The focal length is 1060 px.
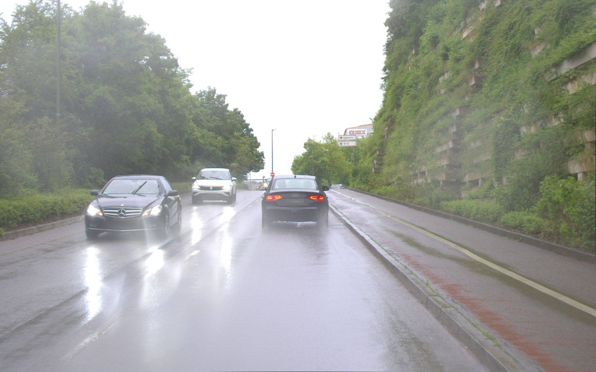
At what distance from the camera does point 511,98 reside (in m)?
33.1

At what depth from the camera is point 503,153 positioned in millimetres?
28230

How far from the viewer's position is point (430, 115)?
47737 mm

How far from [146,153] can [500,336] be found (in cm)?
4330

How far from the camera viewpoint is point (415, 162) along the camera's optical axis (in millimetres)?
48987

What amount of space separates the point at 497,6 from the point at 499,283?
28852 mm

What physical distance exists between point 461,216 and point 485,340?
19.2 metres

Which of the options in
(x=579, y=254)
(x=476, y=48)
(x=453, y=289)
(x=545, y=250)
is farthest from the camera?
(x=476, y=48)

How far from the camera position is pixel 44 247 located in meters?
19.7

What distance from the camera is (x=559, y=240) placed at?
1808 centimetres

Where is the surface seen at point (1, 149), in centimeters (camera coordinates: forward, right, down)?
(2693, -746, -82)

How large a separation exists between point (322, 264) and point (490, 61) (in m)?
14.9

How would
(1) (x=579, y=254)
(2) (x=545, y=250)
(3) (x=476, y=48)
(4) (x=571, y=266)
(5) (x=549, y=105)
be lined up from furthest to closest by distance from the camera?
1. (3) (x=476, y=48)
2. (5) (x=549, y=105)
3. (2) (x=545, y=250)
4. (1) (x=579, y=254)
5. (4) (x=571, y=266)

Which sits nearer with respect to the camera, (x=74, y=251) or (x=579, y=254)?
(x=579, y=254)

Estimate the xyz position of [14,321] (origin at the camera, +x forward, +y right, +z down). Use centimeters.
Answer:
(1042, -276, 136)

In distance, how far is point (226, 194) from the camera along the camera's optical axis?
48.7 m

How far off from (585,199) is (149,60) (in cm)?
2986

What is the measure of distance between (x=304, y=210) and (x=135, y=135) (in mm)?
18138

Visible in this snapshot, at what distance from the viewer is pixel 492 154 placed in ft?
114

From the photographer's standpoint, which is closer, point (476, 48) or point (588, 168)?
point (588, 168)

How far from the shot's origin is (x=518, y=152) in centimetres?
2706

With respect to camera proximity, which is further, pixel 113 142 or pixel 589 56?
pixel 113 142

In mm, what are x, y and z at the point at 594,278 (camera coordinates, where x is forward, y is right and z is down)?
(13427, 3768, 1206)
